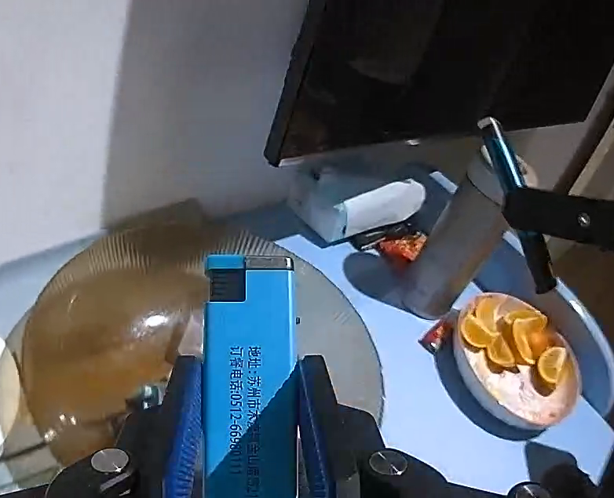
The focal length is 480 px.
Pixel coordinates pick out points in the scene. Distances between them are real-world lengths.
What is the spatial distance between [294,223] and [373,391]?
0.276 metres

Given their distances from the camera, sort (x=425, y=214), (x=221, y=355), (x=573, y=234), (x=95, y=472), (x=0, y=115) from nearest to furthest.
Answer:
(x=95, y=472) → (x=221, y=355) → (x=573, y=234) → (x=0, y=115) → (x=425, y=214)

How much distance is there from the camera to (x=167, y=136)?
414mm

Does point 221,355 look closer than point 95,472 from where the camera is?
No

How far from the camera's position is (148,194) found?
1.462 ft

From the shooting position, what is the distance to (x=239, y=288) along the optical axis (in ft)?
0.394

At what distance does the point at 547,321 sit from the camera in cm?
54.6

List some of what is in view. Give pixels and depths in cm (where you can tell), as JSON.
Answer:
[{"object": "light-blue lighter", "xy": [249, 405], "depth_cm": 11.2}, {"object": "amber glass bowl", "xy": [102, 341]}]

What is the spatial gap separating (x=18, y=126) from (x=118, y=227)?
16.4cm

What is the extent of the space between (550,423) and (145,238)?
17.53 inches

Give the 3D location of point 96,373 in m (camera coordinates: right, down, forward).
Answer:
(-0.167, 0.102, 0.354)

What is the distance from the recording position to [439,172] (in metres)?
0.652

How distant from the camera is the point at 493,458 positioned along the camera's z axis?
42.3cm

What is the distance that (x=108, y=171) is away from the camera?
395 mm

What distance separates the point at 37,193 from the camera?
35.5 cm

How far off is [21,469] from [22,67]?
290 mm

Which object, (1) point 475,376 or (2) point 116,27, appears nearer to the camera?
(2) point 116,27

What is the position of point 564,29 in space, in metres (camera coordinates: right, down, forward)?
(0.377, -0.306, 0.568)
